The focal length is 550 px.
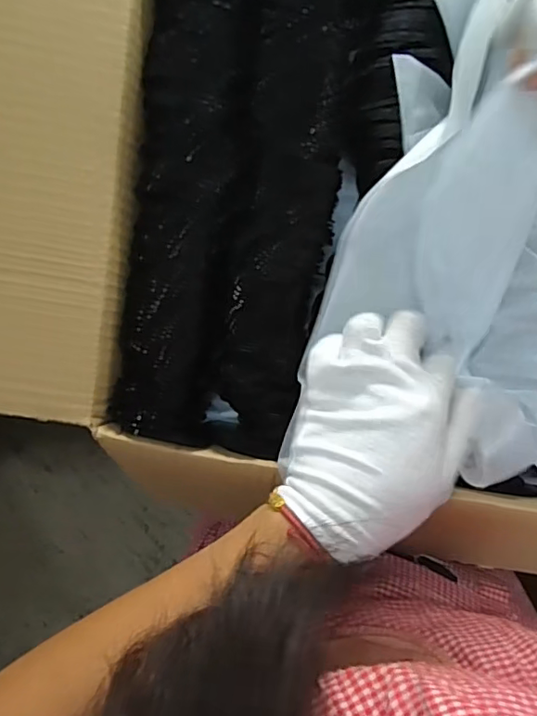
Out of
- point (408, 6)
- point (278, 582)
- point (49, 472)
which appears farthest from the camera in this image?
point (49, 472)

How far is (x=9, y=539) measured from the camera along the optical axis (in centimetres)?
153.7

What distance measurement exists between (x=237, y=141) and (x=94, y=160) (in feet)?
0.265

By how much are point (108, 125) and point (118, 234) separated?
57mm

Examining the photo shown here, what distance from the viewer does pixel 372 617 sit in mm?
317

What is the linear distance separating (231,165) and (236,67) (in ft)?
0.174

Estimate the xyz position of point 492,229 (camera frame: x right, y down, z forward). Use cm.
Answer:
(12.4, -6.7, 29.5)

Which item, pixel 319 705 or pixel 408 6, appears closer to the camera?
pixel 319 705

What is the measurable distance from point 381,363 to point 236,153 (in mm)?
157

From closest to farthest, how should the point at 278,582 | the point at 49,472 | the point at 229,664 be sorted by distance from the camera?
1. the point at 229,664
2. the point at 278,582
3. the point at 49,472

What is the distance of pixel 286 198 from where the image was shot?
34.2cm

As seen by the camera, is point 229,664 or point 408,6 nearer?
point 229,664

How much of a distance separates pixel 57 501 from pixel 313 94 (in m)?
1.233

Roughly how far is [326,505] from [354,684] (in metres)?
0.080

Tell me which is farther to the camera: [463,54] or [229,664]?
[463,54]

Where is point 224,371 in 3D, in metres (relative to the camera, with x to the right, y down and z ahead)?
(-0.023, 0.012, 0.344)

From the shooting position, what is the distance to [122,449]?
348 mm

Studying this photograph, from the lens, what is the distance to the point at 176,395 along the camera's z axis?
34.9 centimetres

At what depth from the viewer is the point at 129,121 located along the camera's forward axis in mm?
347

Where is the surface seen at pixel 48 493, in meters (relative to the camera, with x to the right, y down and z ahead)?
(-0.498, 0.334, 1.339)

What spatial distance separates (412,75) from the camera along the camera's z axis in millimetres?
303

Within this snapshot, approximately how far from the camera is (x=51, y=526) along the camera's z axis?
1.361 m

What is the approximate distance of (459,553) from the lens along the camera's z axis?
419 mm
